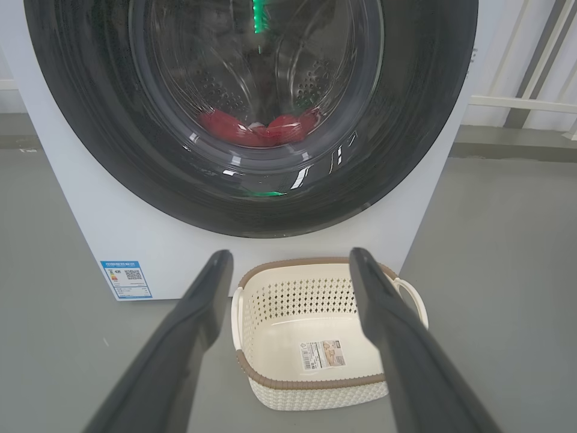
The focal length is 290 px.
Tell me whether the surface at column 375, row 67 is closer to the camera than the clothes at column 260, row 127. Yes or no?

Yes.

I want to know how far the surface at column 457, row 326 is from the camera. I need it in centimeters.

Seen from the camera, the surface at column 457, row 326 lies at a depth of 62.6 cm.

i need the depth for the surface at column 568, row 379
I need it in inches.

In camera coordinates, the surface at column 568, row 379 has a depth of 20.9 in.

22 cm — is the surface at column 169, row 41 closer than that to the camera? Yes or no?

No.

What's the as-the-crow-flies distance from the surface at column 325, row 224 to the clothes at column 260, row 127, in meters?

Taking depth into account, the surface at column 325, row 224 and the clothes at column 260, row 127 are 0.203 m apart.

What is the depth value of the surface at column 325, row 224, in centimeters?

The range from the camera to the surface at column 325, row 224 is 46.4 cm.

